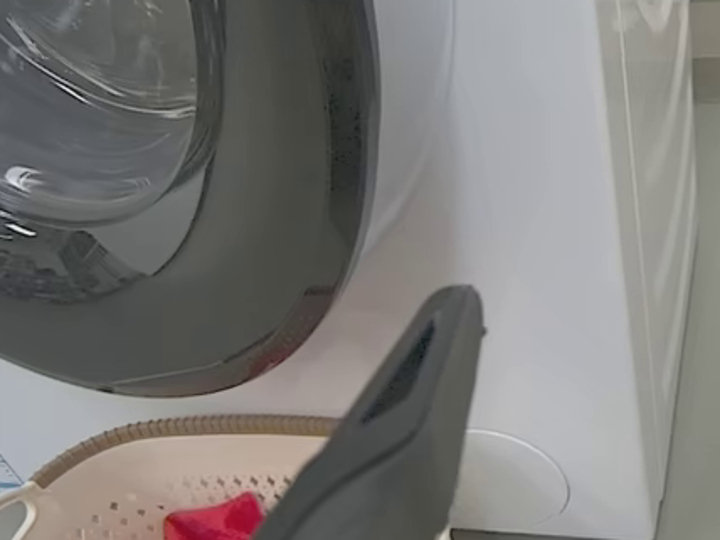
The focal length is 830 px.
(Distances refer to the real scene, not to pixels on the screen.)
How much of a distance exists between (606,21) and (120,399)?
46.0cm

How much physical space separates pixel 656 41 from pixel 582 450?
0.289 metres

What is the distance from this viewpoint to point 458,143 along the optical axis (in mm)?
434

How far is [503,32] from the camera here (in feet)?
1.267

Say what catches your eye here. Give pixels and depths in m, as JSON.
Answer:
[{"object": "basket", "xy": [105, 451], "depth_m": 0.658}, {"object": "white washing machine", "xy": [537, 164], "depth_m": 0.421}]

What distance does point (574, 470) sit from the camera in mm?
551

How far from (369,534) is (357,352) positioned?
47.8cm

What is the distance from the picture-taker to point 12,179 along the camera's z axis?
575 millimetres

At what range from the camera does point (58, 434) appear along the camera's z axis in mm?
740

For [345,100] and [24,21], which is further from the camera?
[24,21]

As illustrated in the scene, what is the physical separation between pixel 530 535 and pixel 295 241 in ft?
1.170

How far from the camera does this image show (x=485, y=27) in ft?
1.276

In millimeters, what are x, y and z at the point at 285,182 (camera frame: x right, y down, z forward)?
(-31, -39, 389)

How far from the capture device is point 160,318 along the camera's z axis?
19.26 inches

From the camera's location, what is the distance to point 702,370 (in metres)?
0.723

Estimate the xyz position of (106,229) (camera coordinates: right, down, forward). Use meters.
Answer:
(-0.133, -0.023, 0.512)

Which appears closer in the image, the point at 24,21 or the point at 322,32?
the point at 322,32
